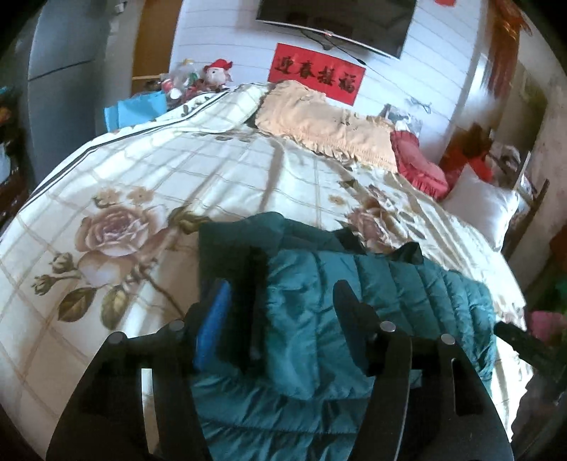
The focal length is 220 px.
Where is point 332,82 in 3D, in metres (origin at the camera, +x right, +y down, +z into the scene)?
(0.280, -0.799, 0.943)

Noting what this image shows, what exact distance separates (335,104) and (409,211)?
0.808 metres

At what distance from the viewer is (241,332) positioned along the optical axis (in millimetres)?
166

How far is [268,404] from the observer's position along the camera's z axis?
0.449 feet

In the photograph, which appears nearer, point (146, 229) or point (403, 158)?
point (146, 229)

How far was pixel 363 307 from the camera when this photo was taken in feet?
0.282

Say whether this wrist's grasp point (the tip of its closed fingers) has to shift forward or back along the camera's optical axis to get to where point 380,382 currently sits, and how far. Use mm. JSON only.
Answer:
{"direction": "back", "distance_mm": 82}

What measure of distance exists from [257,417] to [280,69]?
4.264 ft

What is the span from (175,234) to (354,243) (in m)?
0.258

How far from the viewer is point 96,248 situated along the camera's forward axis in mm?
229

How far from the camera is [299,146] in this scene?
2.521ft

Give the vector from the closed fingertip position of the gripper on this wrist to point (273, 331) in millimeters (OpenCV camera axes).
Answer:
(-5, 34, 10)

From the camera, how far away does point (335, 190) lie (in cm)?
49.2

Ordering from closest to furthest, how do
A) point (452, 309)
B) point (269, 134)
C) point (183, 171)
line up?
point (452, 309) < point (183, 171) < point (269, 134)

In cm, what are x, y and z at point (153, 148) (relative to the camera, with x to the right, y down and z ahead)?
(-32.8, -21.6, 46.6)

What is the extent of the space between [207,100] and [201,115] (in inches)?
4.42

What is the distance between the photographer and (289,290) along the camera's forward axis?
16.9cm

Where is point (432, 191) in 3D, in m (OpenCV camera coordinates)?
(0.698, -0.186, 0.811)

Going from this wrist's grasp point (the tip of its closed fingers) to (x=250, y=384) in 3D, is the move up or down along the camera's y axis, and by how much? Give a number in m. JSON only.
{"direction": "down", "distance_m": 0.091}

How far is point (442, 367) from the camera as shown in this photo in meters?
0.047

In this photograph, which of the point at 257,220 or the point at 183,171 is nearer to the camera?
the point at 257,220

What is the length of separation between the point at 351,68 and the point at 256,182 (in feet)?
3.182

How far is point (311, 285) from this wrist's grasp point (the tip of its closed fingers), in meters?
0.056

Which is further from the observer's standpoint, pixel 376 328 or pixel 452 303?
pixel 452 303

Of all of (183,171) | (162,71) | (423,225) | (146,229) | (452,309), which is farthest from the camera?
(162,71)

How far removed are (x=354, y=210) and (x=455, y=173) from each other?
0.996 m

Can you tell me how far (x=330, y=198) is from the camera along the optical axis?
460 mm
